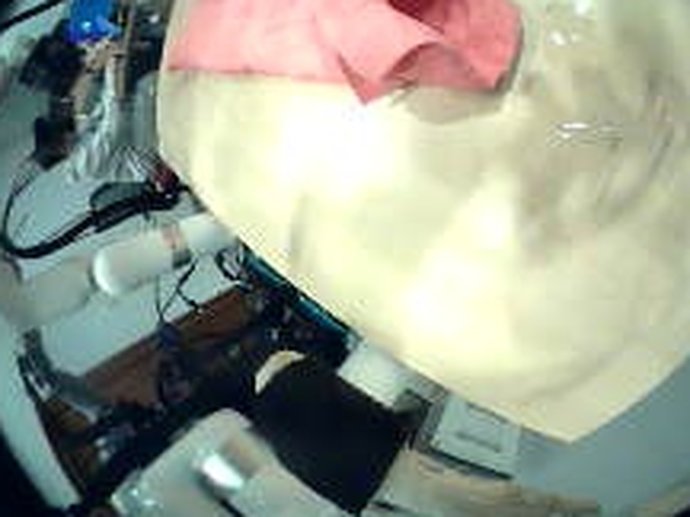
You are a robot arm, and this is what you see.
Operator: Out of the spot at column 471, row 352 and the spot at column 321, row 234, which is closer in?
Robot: The spot at column 471, row 352 is closest.
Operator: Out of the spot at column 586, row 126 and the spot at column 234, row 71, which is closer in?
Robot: The spot at column 586, row 126 is closest.
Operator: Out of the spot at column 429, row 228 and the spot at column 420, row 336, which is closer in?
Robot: The spot at column 429, row 228 is closest.
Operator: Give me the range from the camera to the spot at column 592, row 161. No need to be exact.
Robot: About 11 cm.
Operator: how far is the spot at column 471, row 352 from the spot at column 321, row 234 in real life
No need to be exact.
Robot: About 24 cm.
